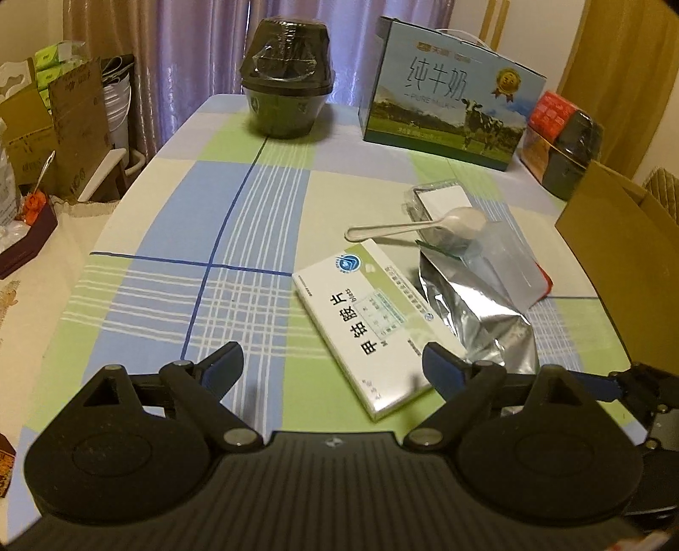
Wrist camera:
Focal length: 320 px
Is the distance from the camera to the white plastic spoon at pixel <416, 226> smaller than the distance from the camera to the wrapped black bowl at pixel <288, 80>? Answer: yes
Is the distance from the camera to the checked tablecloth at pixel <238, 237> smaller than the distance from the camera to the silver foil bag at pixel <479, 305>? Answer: no
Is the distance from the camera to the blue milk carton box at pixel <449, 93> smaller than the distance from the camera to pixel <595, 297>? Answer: no
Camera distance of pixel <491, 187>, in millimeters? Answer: approximately 442mm
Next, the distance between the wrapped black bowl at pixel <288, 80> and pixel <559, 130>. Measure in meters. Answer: approximately 0.470m
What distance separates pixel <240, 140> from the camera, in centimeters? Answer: approximately 40.5cm
